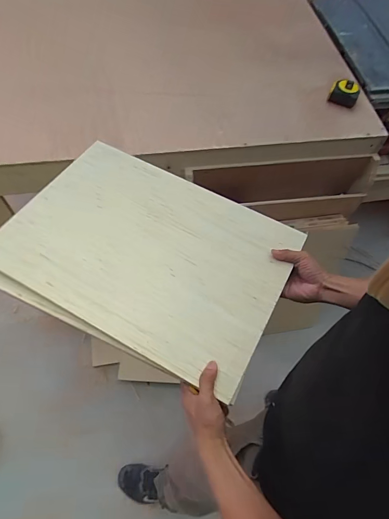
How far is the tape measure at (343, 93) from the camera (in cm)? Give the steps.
Endpoints: (331, 88), (358, 97)
Physical size ~ 8.3 cm
Size in pixels = sqrt((358 - 331)**2 + (97 - 88)**2) = 28 px
Focal length ~ 350 px
Depth = focal length * physical size / size in pixels = 350 * 8.3 / 28 = 103.8 cm
